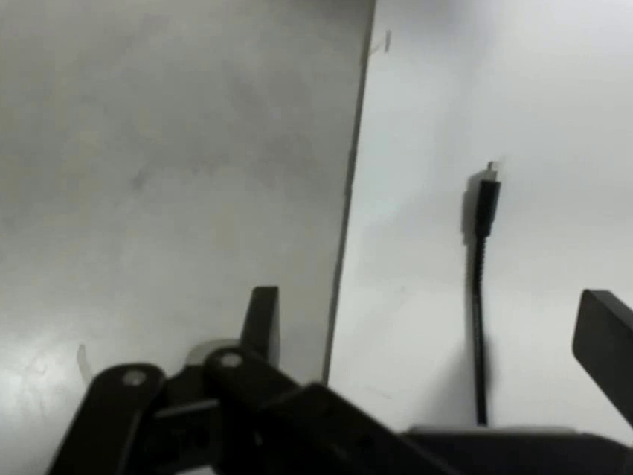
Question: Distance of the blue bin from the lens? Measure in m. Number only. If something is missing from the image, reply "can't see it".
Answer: can't see it

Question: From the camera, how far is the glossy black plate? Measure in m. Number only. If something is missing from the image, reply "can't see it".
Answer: can't see it

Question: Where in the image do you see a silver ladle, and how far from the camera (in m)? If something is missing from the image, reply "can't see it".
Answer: can't see it

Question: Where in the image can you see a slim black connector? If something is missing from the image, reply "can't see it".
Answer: column 487, row 205

